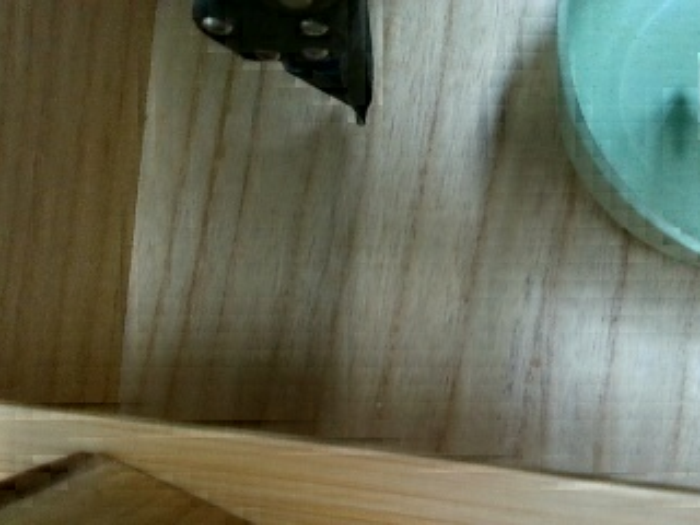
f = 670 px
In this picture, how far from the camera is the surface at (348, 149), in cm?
21 cm
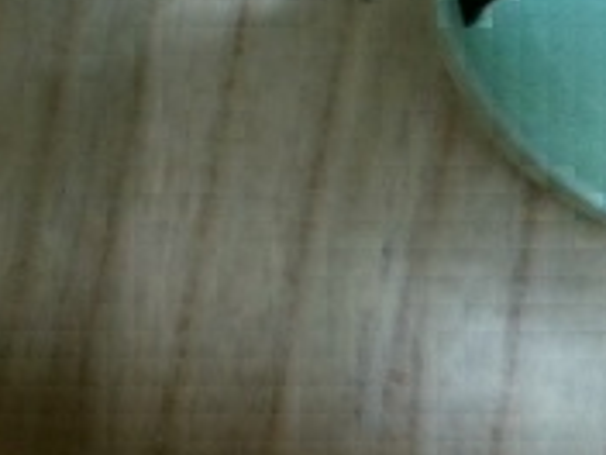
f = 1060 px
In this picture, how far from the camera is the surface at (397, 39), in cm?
21 cm
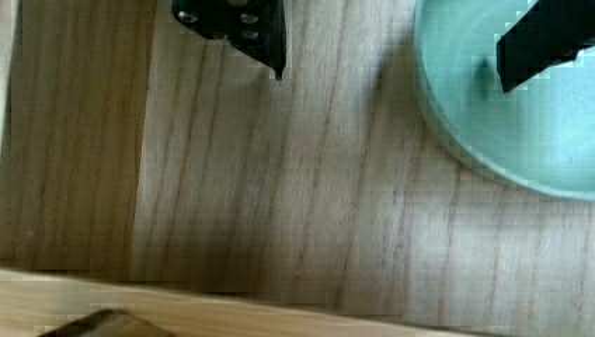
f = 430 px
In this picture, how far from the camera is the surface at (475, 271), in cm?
19 cm
